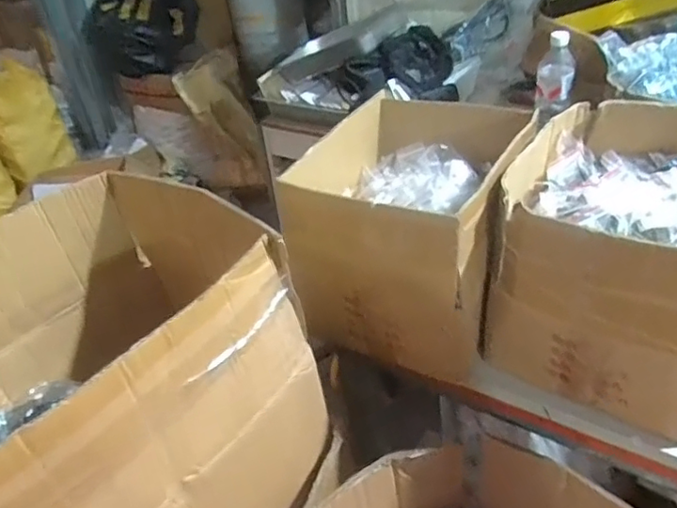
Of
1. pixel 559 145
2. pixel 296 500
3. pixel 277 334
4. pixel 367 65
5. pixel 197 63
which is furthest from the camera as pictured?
pixel 197 63

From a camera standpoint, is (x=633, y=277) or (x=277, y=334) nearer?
(x=633, y=277)

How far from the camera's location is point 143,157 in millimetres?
2677

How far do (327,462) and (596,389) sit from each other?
1.108ft

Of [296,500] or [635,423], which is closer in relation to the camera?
[635,423]

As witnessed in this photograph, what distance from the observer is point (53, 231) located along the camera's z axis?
77.8 centimetres

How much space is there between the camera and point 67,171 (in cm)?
251.9

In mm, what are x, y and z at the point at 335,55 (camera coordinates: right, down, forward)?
(-8, -510, 1500)

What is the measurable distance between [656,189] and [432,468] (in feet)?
1.44

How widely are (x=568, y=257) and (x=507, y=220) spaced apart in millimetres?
77

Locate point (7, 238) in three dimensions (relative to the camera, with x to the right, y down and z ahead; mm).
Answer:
(-419, -20, 742)

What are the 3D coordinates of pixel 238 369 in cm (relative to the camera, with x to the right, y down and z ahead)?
(-10.2, 11.7, 59.7)

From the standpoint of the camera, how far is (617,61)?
91.1cm

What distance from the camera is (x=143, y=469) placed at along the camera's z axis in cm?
52.9

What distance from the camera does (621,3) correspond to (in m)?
1.11

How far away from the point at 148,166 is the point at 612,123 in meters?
2.13

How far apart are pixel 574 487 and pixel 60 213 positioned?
72.0 cm

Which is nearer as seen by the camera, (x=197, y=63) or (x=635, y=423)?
(x=635, y=423)

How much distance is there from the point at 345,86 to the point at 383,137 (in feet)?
2.10

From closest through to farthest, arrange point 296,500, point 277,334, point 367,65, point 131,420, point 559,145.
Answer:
1. point 131,420
2. point 277,334
3. point 296,500
4. point 559,145
5. point 367,65

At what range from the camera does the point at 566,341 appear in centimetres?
64.5

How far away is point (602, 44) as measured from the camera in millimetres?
933

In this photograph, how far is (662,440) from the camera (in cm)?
64.4
